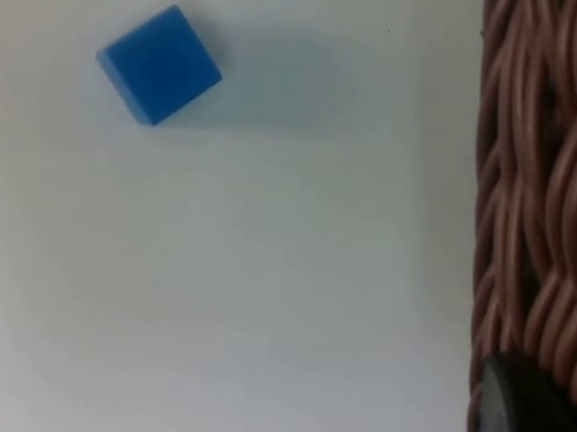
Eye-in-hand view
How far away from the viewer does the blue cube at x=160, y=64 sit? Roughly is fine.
It's roughly 10 inches from the lens.
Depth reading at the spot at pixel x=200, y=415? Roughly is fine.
It's 11 inches away.
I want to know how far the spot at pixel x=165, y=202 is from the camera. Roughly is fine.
Roughly 11 inches.
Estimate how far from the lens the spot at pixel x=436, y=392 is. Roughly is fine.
Approximately 13 inches.
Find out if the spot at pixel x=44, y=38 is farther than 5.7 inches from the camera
yes
